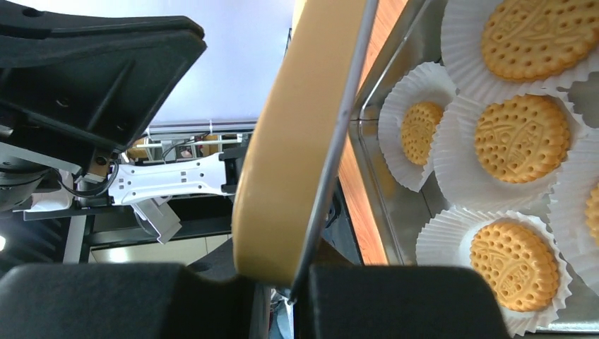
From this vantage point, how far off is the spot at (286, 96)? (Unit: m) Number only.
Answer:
0.064
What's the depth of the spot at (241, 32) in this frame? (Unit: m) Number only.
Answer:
0.620
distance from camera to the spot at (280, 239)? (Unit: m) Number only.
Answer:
0.062
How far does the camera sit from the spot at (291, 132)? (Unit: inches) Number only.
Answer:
2.5
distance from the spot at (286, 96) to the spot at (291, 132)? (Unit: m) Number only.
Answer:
0.008
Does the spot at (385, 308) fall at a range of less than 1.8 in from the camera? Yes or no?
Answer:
yes
